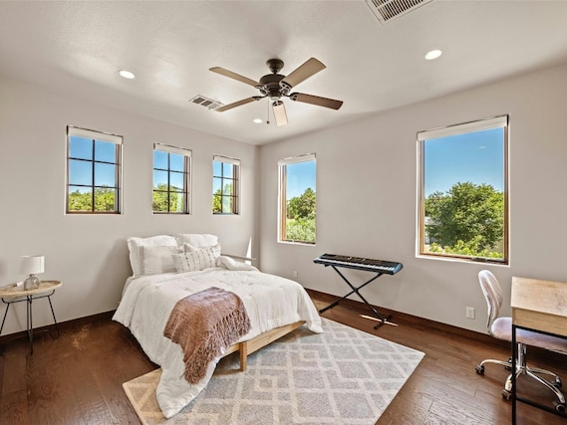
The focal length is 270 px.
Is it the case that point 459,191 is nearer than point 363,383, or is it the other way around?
point 363,383

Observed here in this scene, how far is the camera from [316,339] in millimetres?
2924

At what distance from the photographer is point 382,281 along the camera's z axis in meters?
3.70

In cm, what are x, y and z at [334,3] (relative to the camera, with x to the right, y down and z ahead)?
(34, -137, 180)

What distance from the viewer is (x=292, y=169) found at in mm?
5091

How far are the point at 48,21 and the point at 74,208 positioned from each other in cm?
210

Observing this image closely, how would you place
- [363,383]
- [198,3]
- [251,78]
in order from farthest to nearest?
[251,78]
[363,383]
[198,3]

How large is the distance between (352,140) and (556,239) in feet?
8.35

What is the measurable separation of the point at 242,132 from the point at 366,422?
4138 millimetres

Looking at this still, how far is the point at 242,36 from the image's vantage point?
2123 millimetres

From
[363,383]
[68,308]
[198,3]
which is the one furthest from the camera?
[68,308]

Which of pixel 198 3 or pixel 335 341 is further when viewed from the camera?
pixel 335 341

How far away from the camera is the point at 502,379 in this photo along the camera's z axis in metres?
2.20

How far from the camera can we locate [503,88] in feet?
9.16

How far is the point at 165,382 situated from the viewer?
6.88ft

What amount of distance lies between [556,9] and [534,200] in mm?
1599

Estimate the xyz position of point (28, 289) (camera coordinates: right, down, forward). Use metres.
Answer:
(-2.51, 0.76, 2.75)

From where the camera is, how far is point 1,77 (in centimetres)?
284

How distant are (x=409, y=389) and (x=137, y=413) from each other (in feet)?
6.47

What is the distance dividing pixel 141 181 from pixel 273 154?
237 centimetres

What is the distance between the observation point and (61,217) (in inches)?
127

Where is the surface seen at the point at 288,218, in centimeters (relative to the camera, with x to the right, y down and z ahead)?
(10, 11, 513)
